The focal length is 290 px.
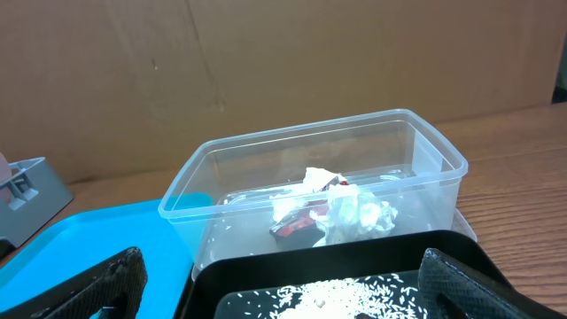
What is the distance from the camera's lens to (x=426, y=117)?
0.597 metres

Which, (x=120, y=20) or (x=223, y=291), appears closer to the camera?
(x=223, y=291)

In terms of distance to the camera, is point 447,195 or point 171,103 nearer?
point 447,195

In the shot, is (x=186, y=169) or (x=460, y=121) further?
(x=460, y=121)

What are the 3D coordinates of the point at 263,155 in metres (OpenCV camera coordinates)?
(-0.027, -0.004, 0.448)

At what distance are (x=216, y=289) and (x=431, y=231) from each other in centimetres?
22.9

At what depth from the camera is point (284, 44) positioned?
539 millimetres

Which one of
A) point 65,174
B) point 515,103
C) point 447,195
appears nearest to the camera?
point 447,195

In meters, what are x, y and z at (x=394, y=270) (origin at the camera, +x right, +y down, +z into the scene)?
(0.117, 0.116, 0.295)

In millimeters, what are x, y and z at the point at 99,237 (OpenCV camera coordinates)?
(-293, 129, 461)

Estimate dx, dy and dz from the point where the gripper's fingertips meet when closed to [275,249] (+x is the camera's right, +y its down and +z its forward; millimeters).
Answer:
(-5, 62, 212)

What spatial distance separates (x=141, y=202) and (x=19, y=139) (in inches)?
15.97

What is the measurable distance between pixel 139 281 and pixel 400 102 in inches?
23.25

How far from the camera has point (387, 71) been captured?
0.557 meters

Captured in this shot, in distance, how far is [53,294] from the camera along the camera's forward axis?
63 mm

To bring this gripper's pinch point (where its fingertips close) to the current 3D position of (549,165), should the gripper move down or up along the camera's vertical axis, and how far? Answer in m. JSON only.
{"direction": "up", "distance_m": 0.025}

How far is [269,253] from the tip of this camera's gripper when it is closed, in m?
0.214

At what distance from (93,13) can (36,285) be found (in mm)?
460

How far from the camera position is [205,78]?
57.3 cm

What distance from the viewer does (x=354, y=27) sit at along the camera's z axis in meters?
0.522

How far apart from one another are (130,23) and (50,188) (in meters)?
0.361

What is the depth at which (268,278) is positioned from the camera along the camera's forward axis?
30.6 centimetres

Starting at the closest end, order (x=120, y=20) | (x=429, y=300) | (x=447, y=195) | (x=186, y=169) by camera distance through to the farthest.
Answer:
(x=429, y=300)
(x=447, y=195)
(x=186, y=169)
(x=120, y=20)

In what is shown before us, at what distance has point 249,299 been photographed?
0.301m

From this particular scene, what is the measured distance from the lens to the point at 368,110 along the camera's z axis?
1.949ft

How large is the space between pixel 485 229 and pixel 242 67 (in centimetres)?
46.6

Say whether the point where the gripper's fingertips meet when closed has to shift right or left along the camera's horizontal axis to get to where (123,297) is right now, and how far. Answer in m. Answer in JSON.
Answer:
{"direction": "left", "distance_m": 0.046}
